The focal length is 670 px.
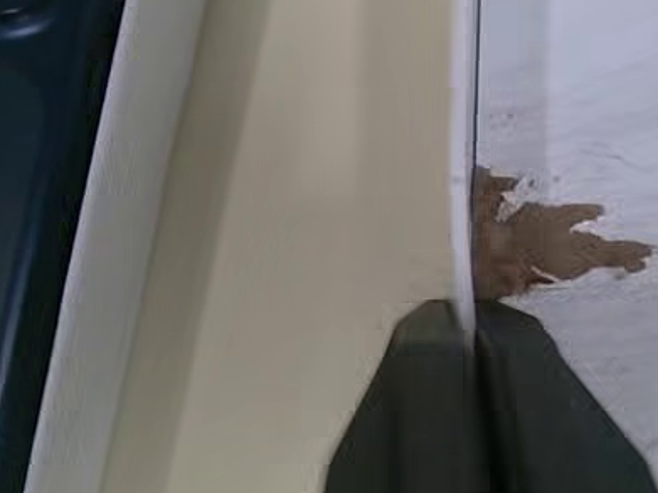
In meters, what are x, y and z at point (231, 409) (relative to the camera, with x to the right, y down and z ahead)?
(-0.017, 0.029, 0.120)

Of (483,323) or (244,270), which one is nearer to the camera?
(483,323)

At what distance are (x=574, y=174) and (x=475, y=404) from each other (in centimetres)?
5.1

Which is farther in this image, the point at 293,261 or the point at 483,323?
the point at 293,261

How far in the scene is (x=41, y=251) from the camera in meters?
0.104

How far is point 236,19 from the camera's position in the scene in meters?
0.127

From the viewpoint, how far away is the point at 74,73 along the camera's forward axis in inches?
4.14

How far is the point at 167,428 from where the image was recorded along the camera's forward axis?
0.120 metres

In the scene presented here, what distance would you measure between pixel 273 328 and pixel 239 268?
1.3 cm

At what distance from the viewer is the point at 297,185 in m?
0.123

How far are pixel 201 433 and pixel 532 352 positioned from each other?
0.226 feet

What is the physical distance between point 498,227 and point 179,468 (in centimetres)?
7.0

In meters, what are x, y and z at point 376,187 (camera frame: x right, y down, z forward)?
(0.009, -0.011, 0.120)

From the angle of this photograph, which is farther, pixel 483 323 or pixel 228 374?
pixel 228 374

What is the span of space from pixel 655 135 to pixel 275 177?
6.6cm

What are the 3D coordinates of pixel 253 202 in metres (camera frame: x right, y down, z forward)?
(-0.013, -0.008, 0.123)

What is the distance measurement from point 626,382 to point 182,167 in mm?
85

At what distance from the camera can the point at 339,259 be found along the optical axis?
12.0 centimetres

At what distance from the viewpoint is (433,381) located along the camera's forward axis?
6.8 centimetres

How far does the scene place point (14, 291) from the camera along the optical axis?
0.103m

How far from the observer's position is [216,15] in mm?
127
